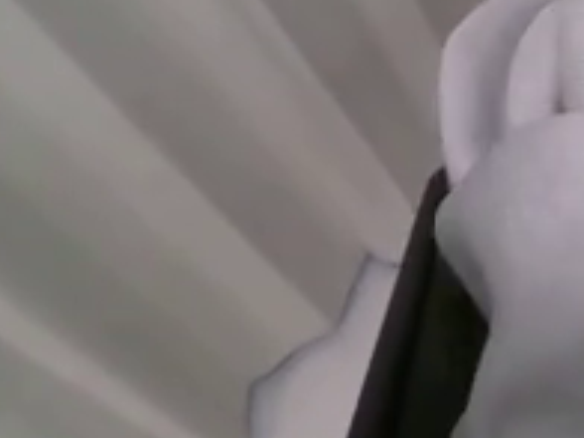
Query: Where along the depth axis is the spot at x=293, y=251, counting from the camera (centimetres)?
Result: 141.5
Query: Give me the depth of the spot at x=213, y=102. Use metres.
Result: 1.248
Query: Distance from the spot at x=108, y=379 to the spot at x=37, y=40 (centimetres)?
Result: 46.2
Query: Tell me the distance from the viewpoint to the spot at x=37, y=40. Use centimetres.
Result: 107.8
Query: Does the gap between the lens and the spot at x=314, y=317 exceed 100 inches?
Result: No
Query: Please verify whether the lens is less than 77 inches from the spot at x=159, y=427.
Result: Yes
